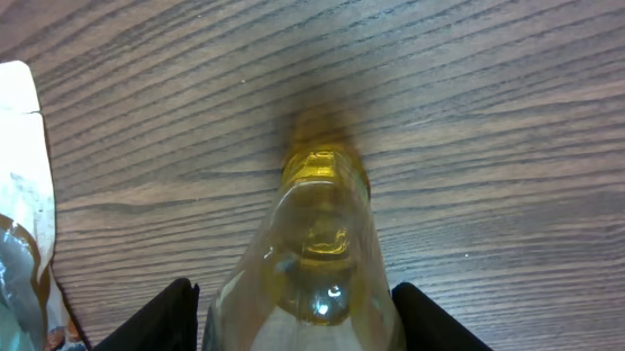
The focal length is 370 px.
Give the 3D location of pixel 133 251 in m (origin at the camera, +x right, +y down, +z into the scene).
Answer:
(-0.105, 0.044, 0.211)

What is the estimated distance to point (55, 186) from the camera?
0.204 m

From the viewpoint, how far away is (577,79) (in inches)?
6.70

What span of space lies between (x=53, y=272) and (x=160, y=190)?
0.093 m

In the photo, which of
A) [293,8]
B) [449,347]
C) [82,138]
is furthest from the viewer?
[82,138]

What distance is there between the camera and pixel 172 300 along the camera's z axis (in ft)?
0.259

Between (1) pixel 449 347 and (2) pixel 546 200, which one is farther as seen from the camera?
(2) pixel 546 200

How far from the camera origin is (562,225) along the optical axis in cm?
18.9

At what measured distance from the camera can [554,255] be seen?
0.636 ft

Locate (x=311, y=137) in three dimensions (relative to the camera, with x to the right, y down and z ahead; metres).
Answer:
(0.000, -0.019, 0.186)

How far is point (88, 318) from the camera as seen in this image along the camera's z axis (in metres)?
0.227

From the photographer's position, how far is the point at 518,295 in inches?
7.92

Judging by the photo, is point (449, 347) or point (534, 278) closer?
point (449, 347)

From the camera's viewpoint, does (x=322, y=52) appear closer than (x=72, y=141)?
Yes

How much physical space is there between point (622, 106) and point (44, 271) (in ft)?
1.049

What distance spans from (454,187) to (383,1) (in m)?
0.097

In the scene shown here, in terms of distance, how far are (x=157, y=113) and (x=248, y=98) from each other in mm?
50

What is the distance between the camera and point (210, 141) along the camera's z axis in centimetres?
19.1

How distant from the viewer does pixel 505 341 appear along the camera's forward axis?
0.209 metres

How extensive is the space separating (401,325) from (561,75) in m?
0.152

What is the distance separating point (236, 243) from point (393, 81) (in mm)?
121

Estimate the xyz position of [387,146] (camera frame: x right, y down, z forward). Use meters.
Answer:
(0.038, -0.015, 0.185)

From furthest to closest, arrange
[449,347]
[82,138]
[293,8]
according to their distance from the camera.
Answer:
[82,138] → [293,8] → [449,347]
